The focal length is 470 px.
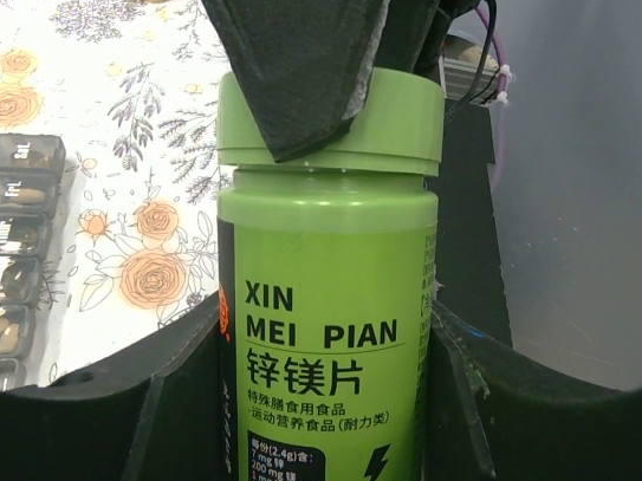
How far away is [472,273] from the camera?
333mm

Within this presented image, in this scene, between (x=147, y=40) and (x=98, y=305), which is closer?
(x=98, y=305)

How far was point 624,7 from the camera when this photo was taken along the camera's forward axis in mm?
540

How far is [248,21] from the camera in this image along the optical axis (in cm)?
7.2

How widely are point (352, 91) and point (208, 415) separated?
0.245ft

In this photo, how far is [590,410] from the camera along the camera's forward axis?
4.3 centimetres

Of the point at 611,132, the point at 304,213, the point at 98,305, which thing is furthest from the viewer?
the point at 611,132

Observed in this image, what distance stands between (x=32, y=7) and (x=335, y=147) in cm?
41.4

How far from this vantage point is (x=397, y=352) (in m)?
0.09

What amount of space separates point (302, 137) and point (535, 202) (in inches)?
13.75

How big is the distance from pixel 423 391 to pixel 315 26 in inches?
3.12

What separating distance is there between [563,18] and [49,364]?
58.4 cm

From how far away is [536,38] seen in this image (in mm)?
482

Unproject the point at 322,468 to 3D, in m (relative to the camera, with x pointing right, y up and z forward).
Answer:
(0.000, -0.045, 0.092)

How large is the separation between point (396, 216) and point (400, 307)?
0.060 feet

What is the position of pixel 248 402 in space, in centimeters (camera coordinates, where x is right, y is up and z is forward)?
(-1.5, -3.3, 9.4)

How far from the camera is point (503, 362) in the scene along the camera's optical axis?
0.08 meters

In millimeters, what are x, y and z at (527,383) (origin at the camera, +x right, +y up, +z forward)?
(32, -22, 71)

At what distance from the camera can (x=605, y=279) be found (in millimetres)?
354

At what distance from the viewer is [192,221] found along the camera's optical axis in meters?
0.31

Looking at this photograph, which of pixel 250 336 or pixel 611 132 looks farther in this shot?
pixel 611 132

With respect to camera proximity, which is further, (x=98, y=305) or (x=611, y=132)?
(x=611, y=132)

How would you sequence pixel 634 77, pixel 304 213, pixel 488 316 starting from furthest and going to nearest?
pixel 634 77 → pixel 488 316 → pixel 304 213
